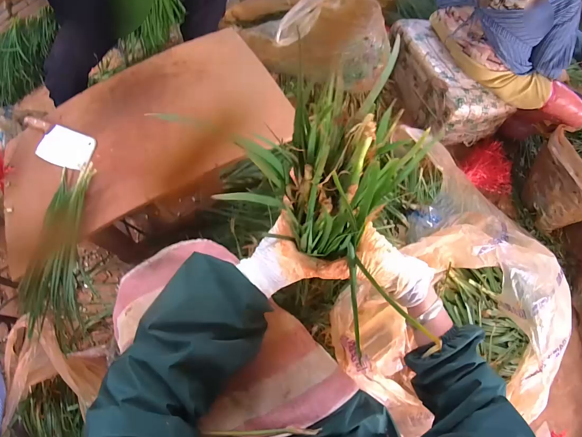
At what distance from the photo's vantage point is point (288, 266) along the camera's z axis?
15.39 inches

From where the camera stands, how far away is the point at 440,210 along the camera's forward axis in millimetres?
750

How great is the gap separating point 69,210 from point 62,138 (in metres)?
0.216

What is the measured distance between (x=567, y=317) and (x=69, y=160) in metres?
1.076

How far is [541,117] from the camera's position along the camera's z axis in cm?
86.5

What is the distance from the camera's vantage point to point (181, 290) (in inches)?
13.93

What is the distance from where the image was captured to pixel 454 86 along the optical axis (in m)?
0.883

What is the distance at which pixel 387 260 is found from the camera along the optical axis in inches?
14.79

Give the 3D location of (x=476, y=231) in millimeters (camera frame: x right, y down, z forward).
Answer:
(312, 15, 481)

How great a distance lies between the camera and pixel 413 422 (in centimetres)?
54.2

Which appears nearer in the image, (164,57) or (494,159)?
(164,57)

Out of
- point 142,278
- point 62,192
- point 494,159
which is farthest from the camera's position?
point 494,159

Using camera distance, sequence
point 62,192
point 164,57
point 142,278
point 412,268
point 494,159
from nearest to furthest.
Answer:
point 412,268 → point 142,278 → point 62,192 → point 164,57 → point 494,159

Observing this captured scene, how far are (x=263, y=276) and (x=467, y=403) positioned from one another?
29.8 cm

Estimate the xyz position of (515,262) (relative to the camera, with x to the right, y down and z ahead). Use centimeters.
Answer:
(38.3, 6.4, 45.0)

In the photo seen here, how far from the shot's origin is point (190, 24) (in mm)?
881

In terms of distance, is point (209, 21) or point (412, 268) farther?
point (209, 21)

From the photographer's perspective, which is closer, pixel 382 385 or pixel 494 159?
pixel 382 385

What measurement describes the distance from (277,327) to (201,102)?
1.508 ft

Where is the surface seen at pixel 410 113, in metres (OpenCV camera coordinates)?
(0.454, -0.408, 1.141)

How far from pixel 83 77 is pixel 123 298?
0.734 m

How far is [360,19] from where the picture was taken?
0.847m

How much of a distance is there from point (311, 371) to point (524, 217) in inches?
41.08
